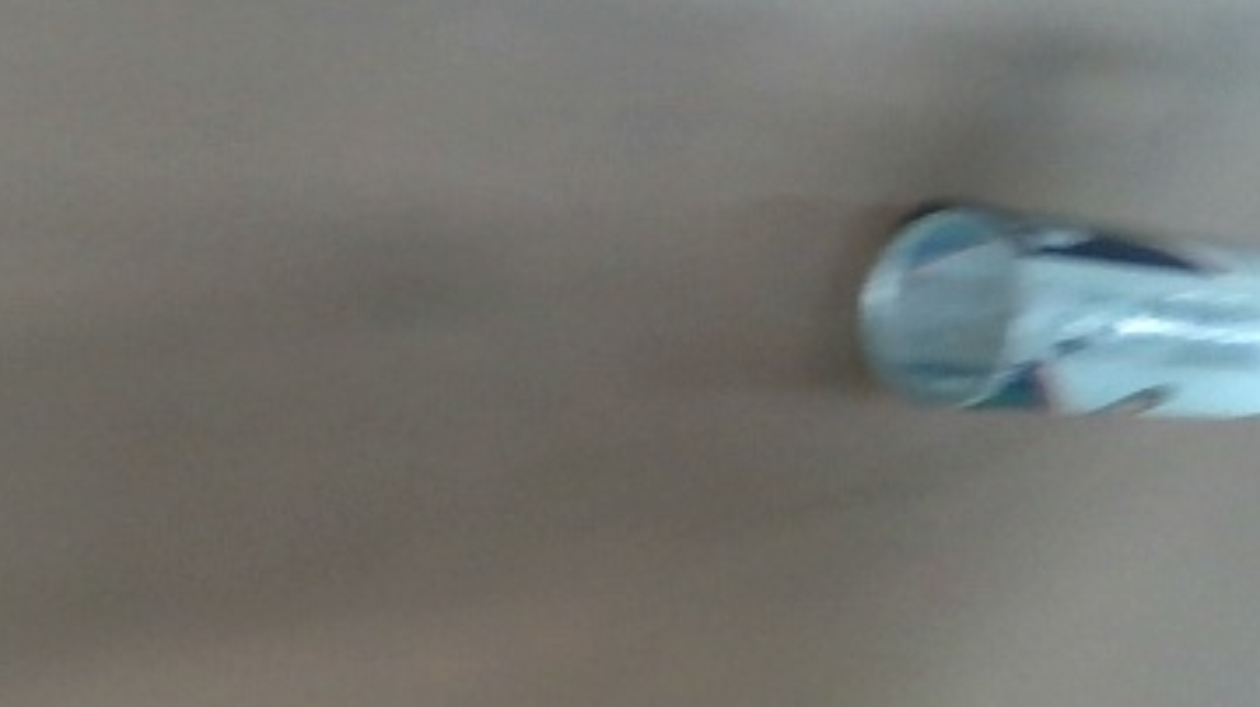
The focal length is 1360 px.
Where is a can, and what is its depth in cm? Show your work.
Pixel: (1104, 313)
Edge pixels: (1091, 410), (1113, 233)
Span in pixels = sqrt((1113 - 1091)**2 + (410 - 233)**2) = 178 px
Real span ~ 7.1 cm
Distance from the camera = focal length * real span / span in pixels = 1360 * 7.1 / 178 = 54.2 cm
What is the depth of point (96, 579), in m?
0.44
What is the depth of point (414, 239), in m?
0.44
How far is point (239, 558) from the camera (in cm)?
46.1
